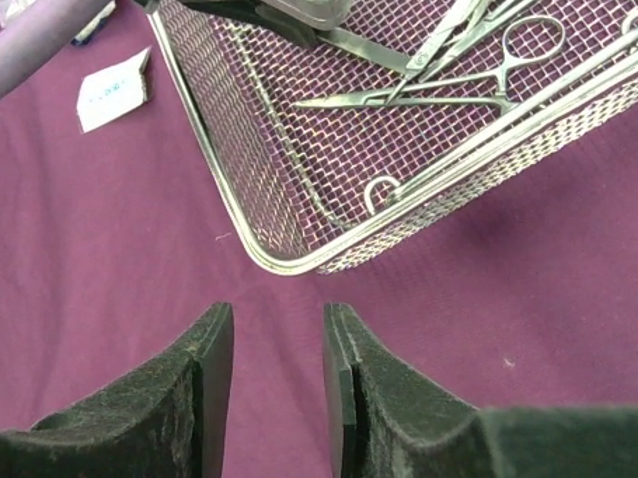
Q1. dist the surface at x=302, y=253 to the surface at x=260, y=227? In metres, please.
A1. 0.038 m

Q2. Say which is more distant from the camera: the surface at x=316, y=393 or the surface at x=28, y=108.
A2. the surface at x=28, y=108

Q3. Check which of the surface at x=466, y=7 and the surface at x=366, y=240 is farther from the camera.
A3. the surface at x=466, y=7

Q4. What distance is the surface at x=302, y=253 from the camera at? In metres, please.
A4. 0.290 m

Q5. Determine the distance from the surface at x=366, y=240 to the surface at x=577, y=25. In metres, please.
A5. 0.148 m

Q6. What's the depth to the surface at x=577, y=25? In metres, please.
A6. 0.267 m

